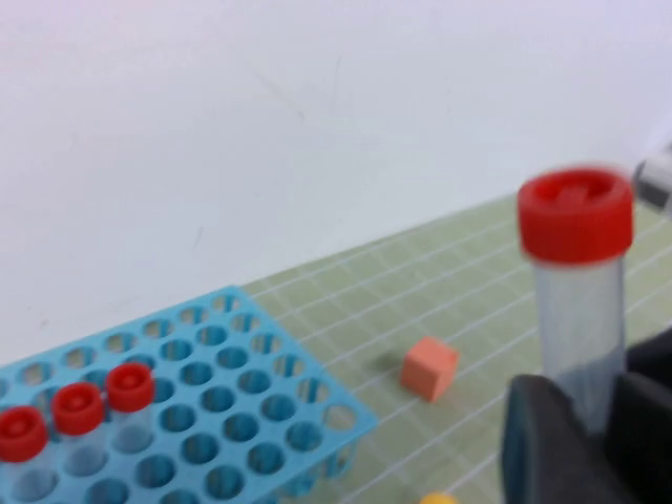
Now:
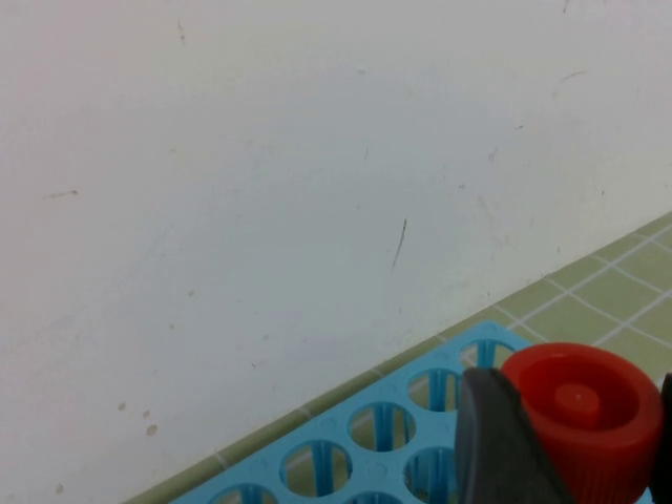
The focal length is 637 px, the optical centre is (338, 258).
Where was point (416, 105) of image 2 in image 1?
[200, 169]
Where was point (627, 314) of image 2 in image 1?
[334, 296]
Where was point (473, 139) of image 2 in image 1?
[240, 188]
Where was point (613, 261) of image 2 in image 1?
[346, 264]
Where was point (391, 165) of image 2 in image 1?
[184, 199]
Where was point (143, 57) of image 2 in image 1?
[42, 145]
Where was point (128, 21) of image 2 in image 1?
[36, 131]
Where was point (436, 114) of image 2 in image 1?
[213, 174]
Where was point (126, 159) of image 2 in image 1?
[28, 190]
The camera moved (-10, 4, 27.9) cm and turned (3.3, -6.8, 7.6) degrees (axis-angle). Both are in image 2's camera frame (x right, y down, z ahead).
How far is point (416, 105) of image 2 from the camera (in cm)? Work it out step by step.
Match in image 1: (200, 169)
Lens distortion: small
With the camera's turn undone = (200, 169) rotated by (-3.3, 6.8, -7.6) degrees = (270, 221)
Disparity in x = 270 − 416 = -146 px
Pixels from centre = 270 − 338 = -68 px
Depth = (focal length × move right − pixels from centre × move ahead) ÷ disparity = (637 × (-10) − (-68) × 27.9) ÷ (-146) = (-6370 − (-1897.2)) ÷ (-146) = -4472.8 ÷ (-146) = 30.6 cm
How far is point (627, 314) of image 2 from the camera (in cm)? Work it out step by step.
Match in image 1: (334, 296)
Lens distortion: small
With the camera's turn undone = (334, 296) rotated by (-3.3, 6.8, -7.6) degrees = (417, 328)
Disparity in x = 417 − 627 = -210 px
Pixels from centre = 417 − 338 = 79 px
Depth = (focal length × move right − pixels from centre × move ahead) ÷ disparity = (637 × (-10) − 79 × 27.9) ÷ (-210) = (-6370 − 2204.1) ÷ (-210) = -8574.1 ÷ (-210) = 40.8 cm
